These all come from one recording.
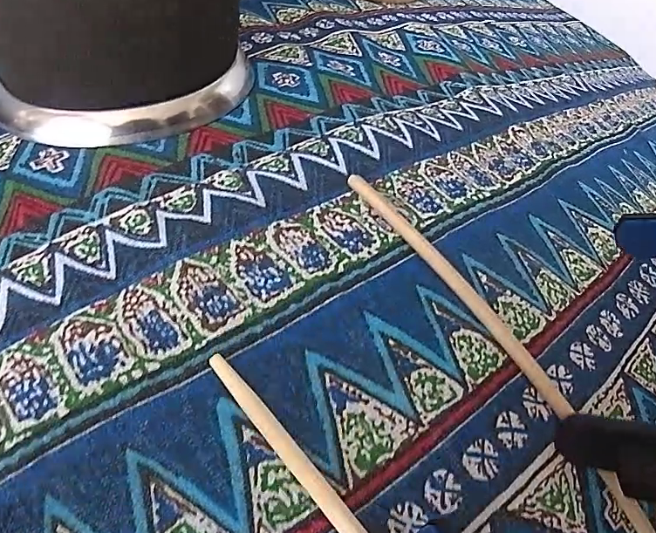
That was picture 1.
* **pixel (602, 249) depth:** 8 in
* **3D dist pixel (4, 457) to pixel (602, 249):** 9 in
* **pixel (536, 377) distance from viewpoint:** 6 in
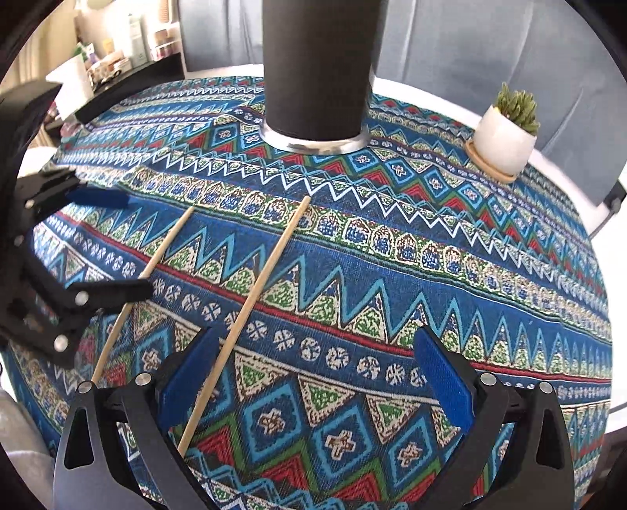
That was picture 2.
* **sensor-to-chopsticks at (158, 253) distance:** 6 in
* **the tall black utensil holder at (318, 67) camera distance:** 6 in
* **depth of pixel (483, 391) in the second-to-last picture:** 6 in
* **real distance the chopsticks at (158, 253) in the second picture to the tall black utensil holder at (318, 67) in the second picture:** 7 in
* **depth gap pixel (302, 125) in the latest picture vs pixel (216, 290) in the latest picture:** 2 in
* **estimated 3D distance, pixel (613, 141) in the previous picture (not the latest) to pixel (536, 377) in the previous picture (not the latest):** 8 in
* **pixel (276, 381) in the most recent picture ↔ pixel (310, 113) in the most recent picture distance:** 8 in
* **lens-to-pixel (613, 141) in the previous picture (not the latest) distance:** 11 in
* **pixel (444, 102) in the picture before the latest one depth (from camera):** 10 in
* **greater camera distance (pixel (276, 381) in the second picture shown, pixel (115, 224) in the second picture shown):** pixel (115, 224) in the second picture shown
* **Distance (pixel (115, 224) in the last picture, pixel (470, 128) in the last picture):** 19 in
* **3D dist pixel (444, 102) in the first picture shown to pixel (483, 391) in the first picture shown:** 6 in
